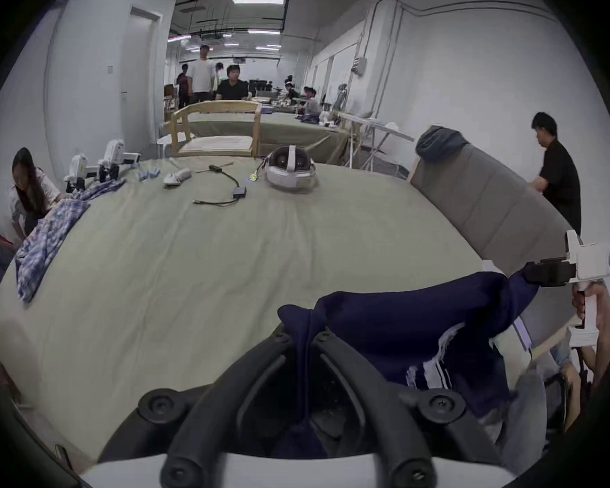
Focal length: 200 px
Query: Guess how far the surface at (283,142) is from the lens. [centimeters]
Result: approx. 179.4cm
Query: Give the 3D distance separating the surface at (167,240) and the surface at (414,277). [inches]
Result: approx. 25.0in
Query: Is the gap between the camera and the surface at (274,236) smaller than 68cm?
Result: yes
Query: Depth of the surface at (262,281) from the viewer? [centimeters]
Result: approx. 37.6cm
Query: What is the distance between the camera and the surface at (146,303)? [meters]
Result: approx. 0.279m
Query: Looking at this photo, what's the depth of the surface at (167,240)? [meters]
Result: approx. 0.400m
